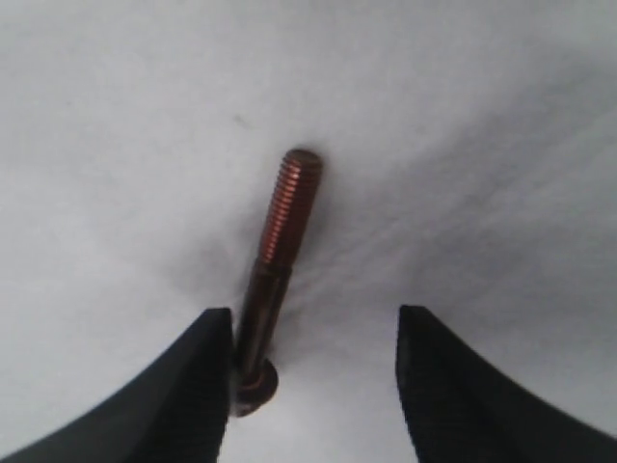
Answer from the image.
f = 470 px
Determine whether the copper bolt seen at [276, 260] is positioned at a distance of less than 50 mm from the camera.
no
Is distance camera to pixel [153, 248] smaller than 95 mm?
no
I want to know how far pixel [104, 130] is from the camera. In mm, please. No need to be exact.
112
